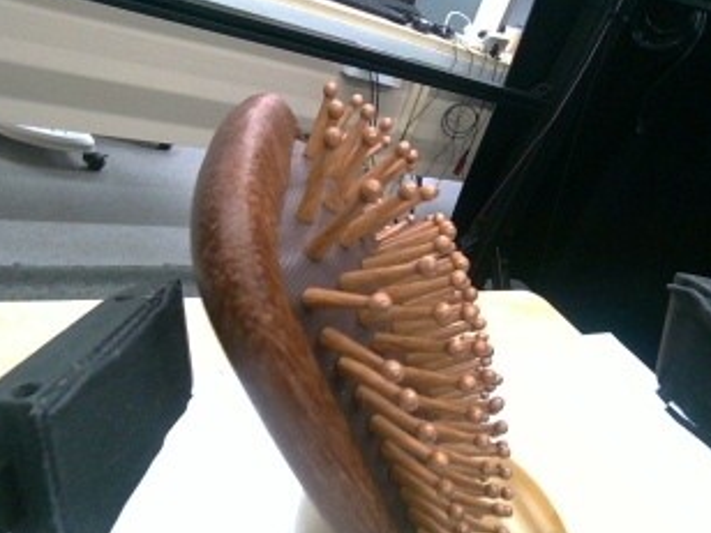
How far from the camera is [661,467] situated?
0.36 m

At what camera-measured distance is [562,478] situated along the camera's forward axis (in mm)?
322

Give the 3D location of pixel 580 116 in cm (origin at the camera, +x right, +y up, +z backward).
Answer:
(57.1, 38.1, -124.5)

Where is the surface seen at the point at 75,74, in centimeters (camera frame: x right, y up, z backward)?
(-61.4, 42.0, -111.2)

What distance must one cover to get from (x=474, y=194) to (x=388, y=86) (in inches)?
15.30

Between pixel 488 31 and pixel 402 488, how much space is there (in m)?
1.80

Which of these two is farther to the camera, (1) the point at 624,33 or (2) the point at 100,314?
(1) the point at 624,33

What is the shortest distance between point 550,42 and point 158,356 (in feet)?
4.43

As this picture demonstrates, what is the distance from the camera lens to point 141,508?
230mm

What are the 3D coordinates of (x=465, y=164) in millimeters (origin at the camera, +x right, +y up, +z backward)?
(367, 339, -1662)

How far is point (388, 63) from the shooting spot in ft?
3.38

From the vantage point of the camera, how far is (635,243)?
125.7 centimetres

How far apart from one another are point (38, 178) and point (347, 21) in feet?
3.46

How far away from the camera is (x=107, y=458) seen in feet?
0.23

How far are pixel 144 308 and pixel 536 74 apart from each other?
1.35 meters

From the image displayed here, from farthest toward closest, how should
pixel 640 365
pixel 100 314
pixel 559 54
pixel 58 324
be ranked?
pixel 559 54, pixel 640 365, pixel 58 324, pixel 100 314

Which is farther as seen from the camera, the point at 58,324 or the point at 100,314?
the point at 58,324

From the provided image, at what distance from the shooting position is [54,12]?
1.02m

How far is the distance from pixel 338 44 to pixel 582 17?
2.081 feet

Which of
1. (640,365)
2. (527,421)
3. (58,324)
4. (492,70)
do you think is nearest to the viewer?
(58,324)

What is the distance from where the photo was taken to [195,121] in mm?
1280

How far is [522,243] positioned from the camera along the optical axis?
57.34 inches
